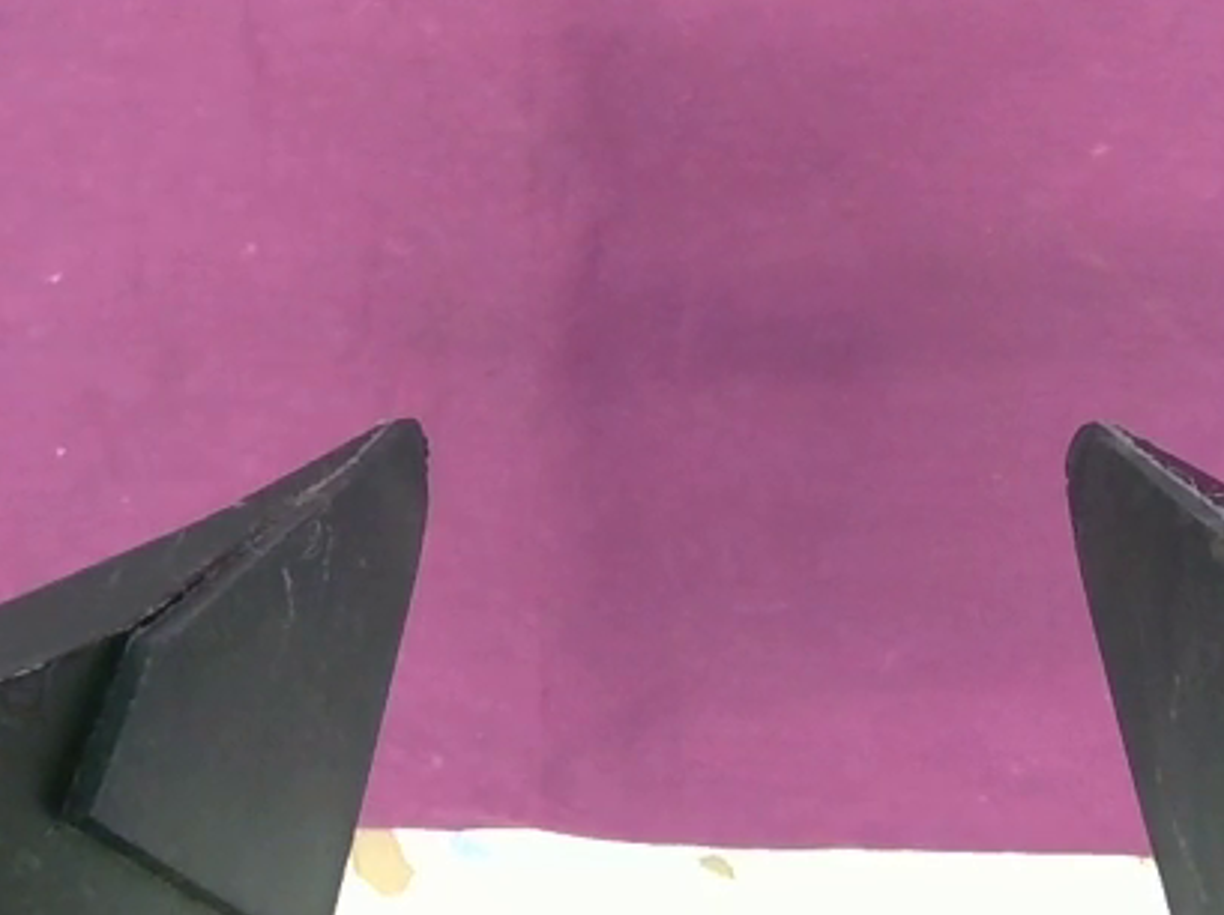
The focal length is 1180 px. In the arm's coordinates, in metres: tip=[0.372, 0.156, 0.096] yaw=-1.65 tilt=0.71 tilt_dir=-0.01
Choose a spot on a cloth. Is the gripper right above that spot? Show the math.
Cloth: at (674, 28)
Spot straight below the gripper: (775, 337)
Error right in the image ≈ -0.019 m
Error up in the image ≈ 0.058 m
Image right, in the arm's axes = (cos(yaw), sin(yaw)) = (cos(-1.65), sin(-1.65)) = (-0.079, -0.997)
Image up, in the arm's axes = (-sin(yaw), cos(yaw)) = (0.997, -0.079)
Move = error right × image right + error up × image up = -0.019 × (-0.079, -0.997) + 0.058 × (0.997, -0.079) = (0.059, 0.014) m
New position = tip + move = (0.372, 0.156) + (0.059, 0.014) = (0.431, 0.170) m
Length of the move = √(0.059² + 0.014²) = 0.061 m
Lined up (within 0.02 m)? 0.061 ≥ 0.02, so no
